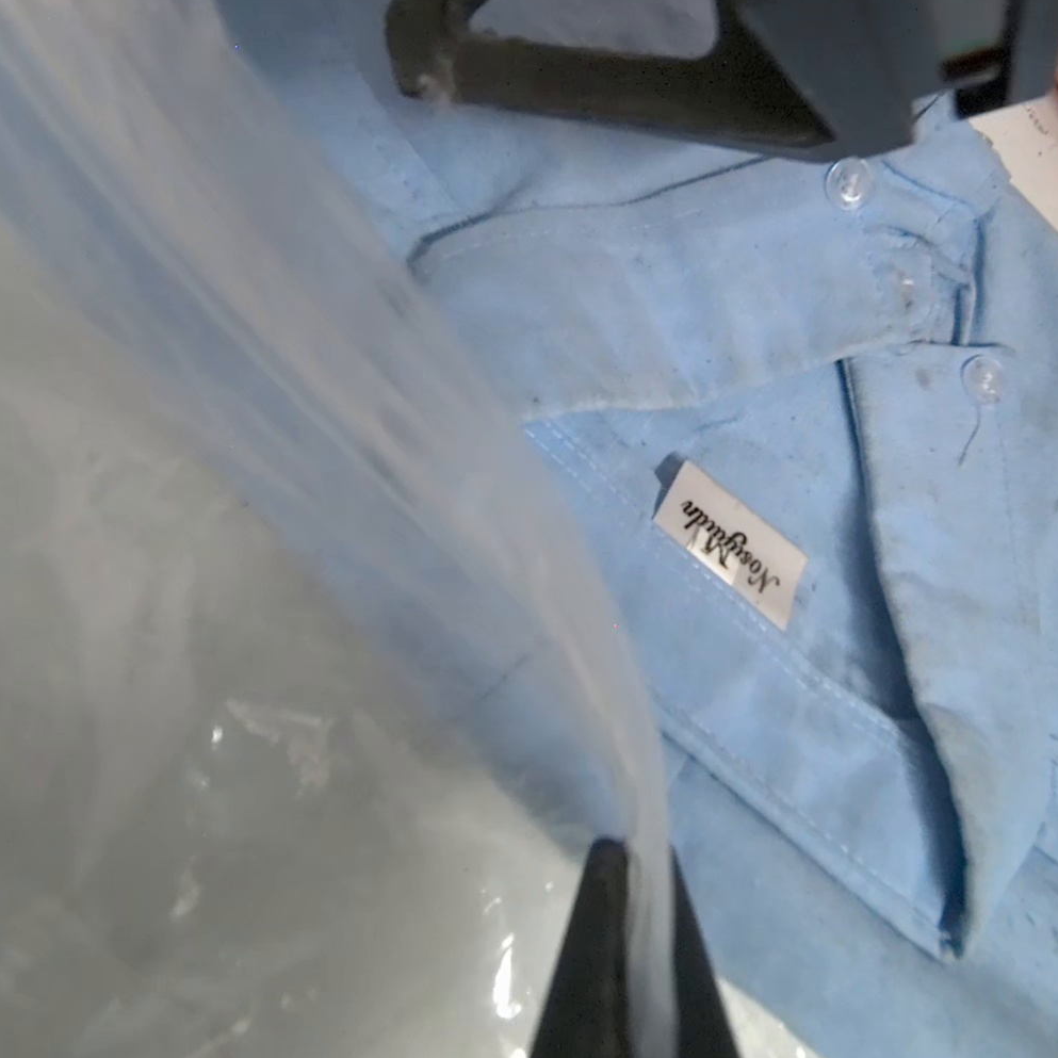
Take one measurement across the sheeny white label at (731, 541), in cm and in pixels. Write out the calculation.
True span: about 3.5 cm
Opposite edges: (663, 484), (795, 594)
Apparent span = sqrt((795 - 663)^2 + (594 - 484)^2) = 172 px
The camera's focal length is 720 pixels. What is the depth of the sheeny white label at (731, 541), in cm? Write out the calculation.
Distance from the camera = focal length * true span / apparent span = 720 * 3.5 / 172 = 14.7 cm
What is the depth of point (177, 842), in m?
0.116
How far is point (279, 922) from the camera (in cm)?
11.8
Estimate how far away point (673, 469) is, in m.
0.147
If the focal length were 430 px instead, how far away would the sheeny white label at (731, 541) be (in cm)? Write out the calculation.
Distance from the camera = focal length * true span / apparent span = 430 * 3.5 / 172 = 8.8 cm
